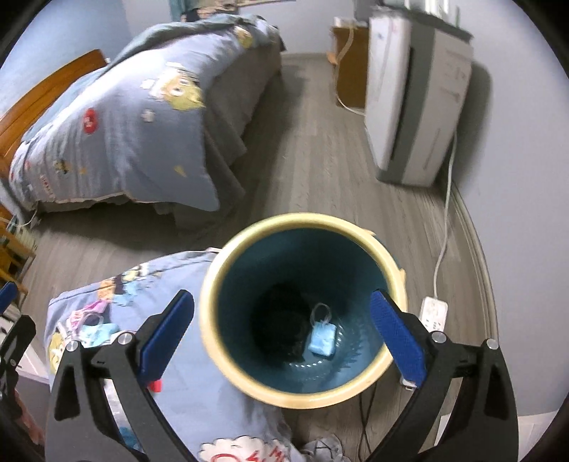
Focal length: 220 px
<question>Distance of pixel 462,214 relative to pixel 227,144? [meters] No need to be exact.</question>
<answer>about 0.79 meters</answer>
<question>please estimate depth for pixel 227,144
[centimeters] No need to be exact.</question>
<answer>about 63 centimeters</answer>
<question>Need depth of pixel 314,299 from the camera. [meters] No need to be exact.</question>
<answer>about 0.47 meters</answer>
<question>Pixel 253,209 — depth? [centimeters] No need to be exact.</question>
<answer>about 69 centimeters</answer>
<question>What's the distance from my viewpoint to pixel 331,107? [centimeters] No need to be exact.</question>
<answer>about 108 centimeters</answer>
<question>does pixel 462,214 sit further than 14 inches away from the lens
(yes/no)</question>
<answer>yes</answer>
